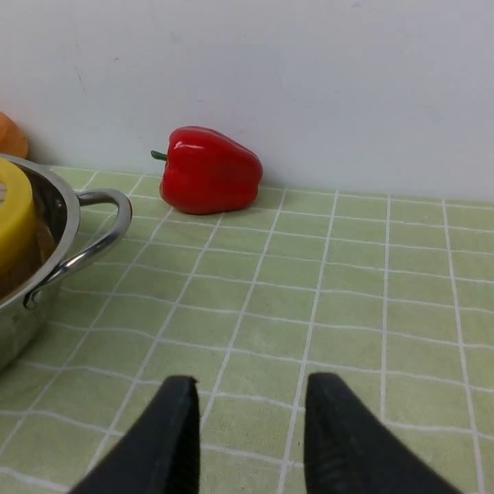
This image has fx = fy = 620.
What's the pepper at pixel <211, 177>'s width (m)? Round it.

0.09

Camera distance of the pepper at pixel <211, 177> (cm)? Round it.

53

